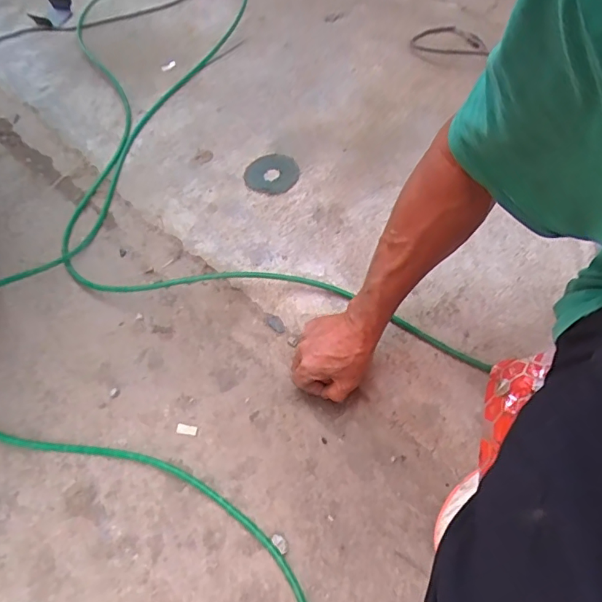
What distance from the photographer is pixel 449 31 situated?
1112 mm

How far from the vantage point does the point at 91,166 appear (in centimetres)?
94.7

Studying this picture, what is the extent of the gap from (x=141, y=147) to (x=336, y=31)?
21.55 inches

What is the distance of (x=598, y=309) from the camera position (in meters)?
0.370

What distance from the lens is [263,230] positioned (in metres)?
0.795

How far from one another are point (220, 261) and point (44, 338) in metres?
0.283

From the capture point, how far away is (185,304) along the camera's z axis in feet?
2.422

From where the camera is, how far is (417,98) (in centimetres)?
95.3

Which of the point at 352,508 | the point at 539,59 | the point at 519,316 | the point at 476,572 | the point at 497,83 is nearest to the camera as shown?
the point at 476,572

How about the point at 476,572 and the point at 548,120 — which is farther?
the point at 548,120

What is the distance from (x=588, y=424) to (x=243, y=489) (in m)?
0.427

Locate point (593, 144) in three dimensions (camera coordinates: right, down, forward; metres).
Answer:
(0.176, -0.094, 0.290)

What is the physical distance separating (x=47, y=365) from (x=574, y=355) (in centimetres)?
63.0

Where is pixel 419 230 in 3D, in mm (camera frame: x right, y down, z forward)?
(122, -73, 494)

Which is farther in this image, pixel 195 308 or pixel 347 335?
pixel 195 308

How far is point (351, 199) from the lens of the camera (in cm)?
80.8

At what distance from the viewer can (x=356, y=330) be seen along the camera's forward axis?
57.3 cm

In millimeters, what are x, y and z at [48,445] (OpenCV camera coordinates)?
(-305, 175, 576)

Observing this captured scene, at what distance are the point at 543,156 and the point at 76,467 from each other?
1.909ft

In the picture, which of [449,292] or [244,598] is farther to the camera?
[449,292]

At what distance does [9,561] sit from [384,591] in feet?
1.321

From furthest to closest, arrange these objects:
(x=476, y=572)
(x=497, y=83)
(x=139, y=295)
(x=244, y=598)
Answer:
1. (x=139, y=295)
2. (x=244, y=598)
3. (x=497, y=83)
4. (x=476, y=572)

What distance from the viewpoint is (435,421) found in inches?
24.22
